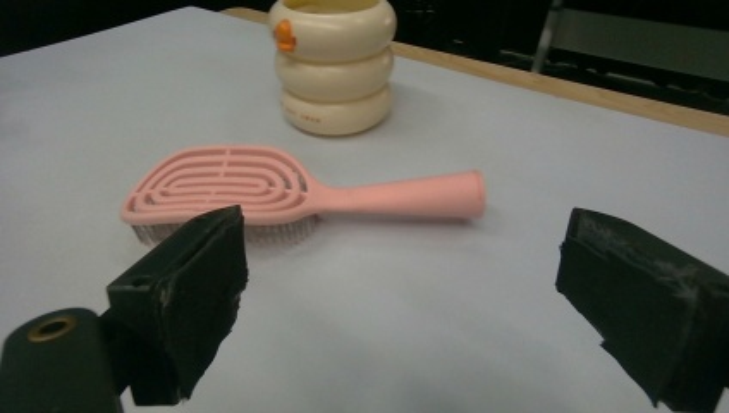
Tell me how far into the scene the hairbrush at 284,193 sits, measured from the camera. Measure in cm. Just the number.
=> 23.4
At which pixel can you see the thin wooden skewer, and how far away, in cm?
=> Thin wooden skewer not found
I want to know how far the surface at 465,128 is from the camera. Measure in cm. Just the number.
=> 33.9
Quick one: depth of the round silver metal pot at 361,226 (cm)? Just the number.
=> No round silver metal pot visible
